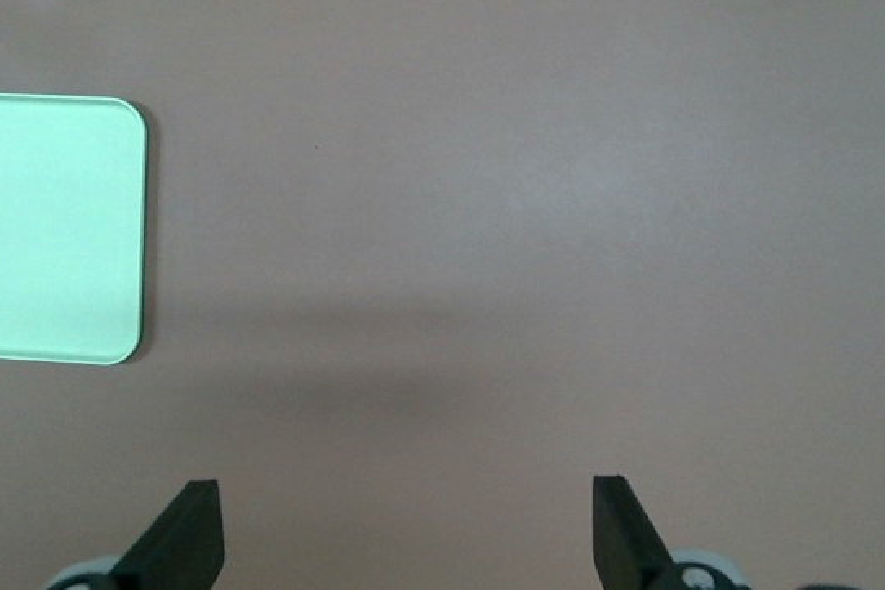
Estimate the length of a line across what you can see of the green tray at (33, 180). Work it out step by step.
Physical span ≈ 26.4 cm
Edges: (29, 358), (35, 97)
Apparent span = √((35 − 29)² + (358 − 97)²) = 261 px
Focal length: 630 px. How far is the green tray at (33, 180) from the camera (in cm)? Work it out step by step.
Depth = focal length × physical span / apparent span = 630 × 26.4 / 261 = 63.7 cm
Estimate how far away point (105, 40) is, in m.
0.62
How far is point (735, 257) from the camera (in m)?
0.60
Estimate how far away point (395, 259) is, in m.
0.62
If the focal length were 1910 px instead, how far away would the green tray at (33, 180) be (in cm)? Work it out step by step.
Depth = focal length × physical span / apparent span = 1910 × 26.4 / 261 = 193.2 cm
